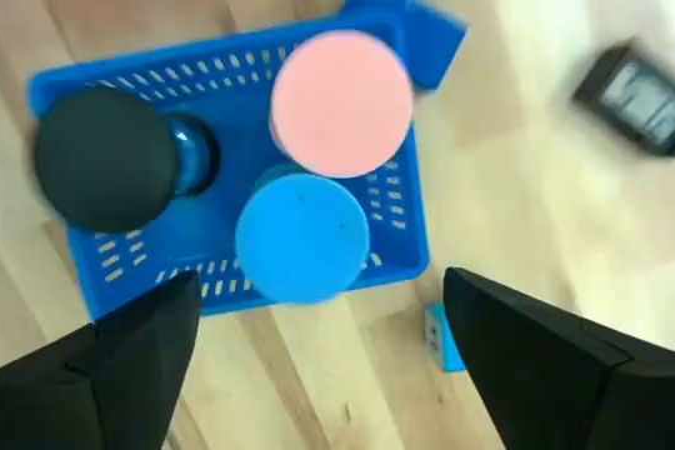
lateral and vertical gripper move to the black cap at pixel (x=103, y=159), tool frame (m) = 0.07 left, 0.03 up
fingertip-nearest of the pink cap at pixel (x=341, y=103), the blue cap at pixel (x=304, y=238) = blue cap
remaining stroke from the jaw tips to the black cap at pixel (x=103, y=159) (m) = 0.03
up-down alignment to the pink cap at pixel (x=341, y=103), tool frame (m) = 0.05 up
